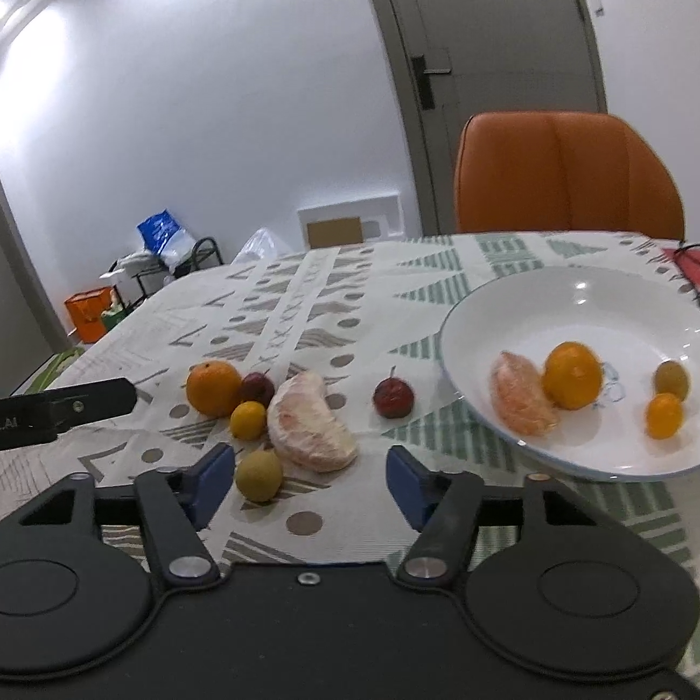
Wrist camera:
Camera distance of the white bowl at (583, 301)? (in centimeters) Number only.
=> 24.9
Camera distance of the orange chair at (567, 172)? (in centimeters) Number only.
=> 57.6
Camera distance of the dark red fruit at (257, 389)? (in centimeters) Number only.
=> 26.7
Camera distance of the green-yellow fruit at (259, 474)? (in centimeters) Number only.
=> 20.5
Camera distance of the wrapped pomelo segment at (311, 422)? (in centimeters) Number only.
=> 23.2
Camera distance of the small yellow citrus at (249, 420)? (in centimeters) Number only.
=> 24.8
